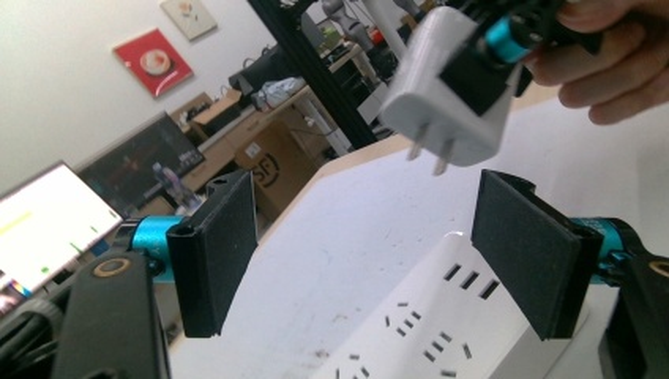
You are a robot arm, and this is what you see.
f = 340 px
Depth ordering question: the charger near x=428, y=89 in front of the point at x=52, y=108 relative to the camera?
Yep.
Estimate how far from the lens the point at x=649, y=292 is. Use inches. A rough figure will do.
2 in.
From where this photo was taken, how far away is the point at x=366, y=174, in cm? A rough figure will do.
51 cm.
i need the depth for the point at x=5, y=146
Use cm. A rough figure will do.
240 cm.
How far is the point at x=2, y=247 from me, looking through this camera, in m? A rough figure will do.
1.31 m.
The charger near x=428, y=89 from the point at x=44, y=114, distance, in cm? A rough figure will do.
330 cm.
